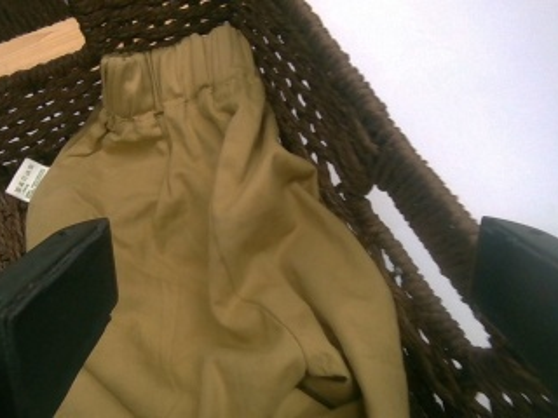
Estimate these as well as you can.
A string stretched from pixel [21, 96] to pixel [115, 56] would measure 6 centimeters.
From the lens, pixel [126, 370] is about 18 centimeters away.
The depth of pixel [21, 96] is 20 centimeters.
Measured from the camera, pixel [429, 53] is 32 centimeters away.
